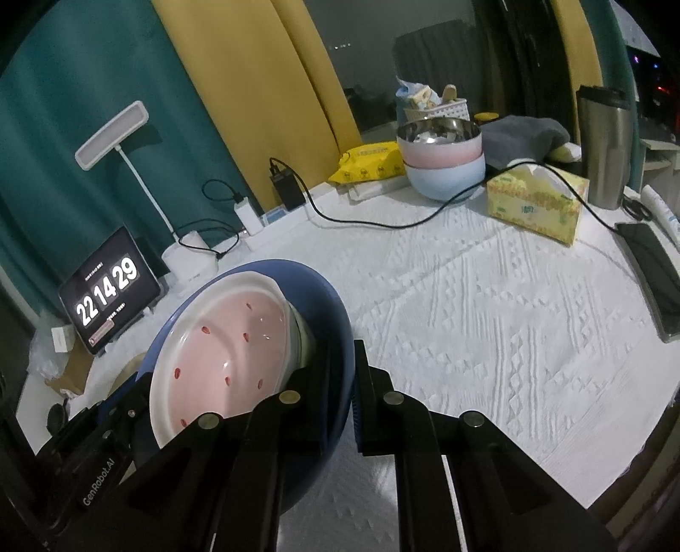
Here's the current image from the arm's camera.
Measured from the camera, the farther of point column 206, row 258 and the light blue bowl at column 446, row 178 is point column 206, row 258.
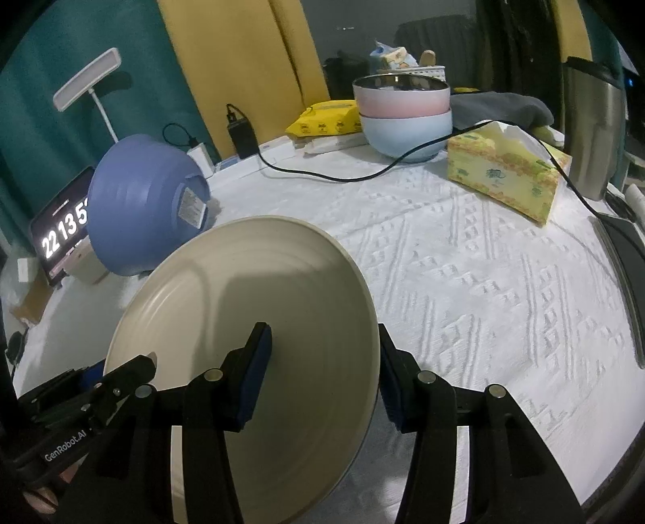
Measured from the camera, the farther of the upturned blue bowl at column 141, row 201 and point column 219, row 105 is point column 219, row 105.
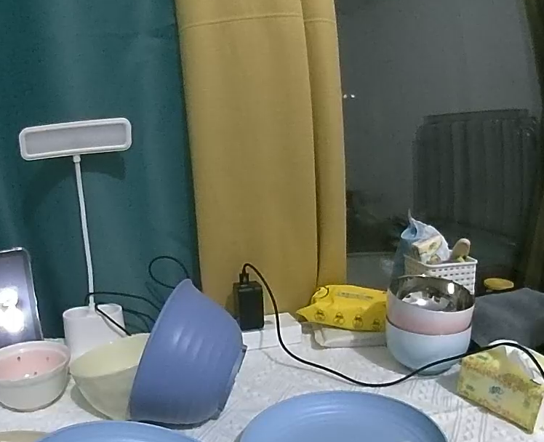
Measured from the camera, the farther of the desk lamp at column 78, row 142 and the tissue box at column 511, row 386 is the desk lamp.
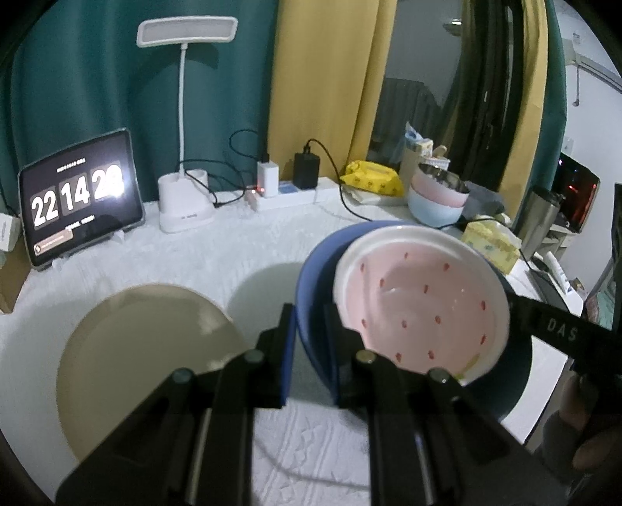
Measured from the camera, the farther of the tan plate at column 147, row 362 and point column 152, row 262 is point column 152, row 262.
